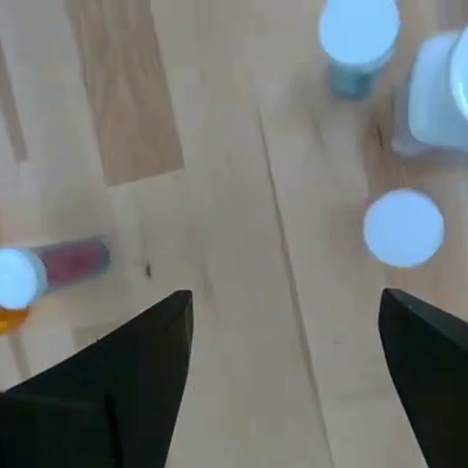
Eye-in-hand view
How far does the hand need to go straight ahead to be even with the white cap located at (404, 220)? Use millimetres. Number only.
39
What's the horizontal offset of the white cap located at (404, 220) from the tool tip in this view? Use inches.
right by 1.6
